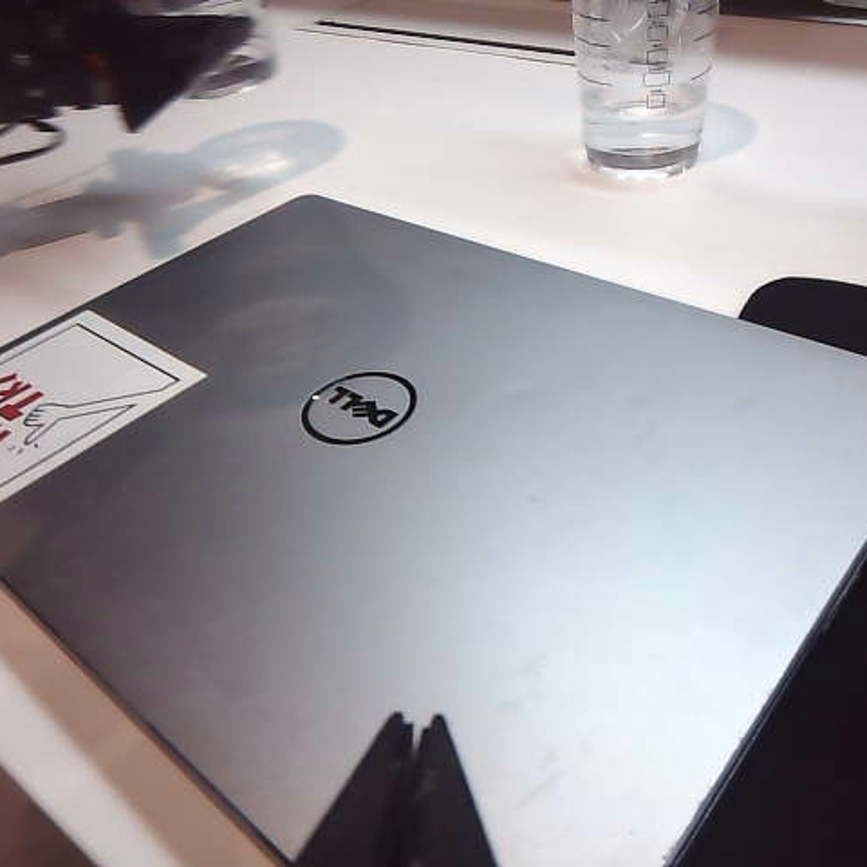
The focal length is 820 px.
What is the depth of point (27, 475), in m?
0.272
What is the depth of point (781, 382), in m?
0.270
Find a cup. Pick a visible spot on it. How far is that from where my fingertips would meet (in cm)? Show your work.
Where the fingertips would meet: pixel (421, 750), depth ≈ 9.6 cm
Cup: pixel (642, 49), depth ≈ 40.8 cm
Forward = object depth - fingertip depth = 40.8 - 9.6 = 31.2 cm
Right of the fingertips ≈ 8.0 cm
Down from the fingertips ≈ -22.6 cm
Total distance = √(forward² + right² + down²) = √(31.2² + 8.0² + (-22.6)²) = 39.3 cm
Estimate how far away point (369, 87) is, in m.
0.614
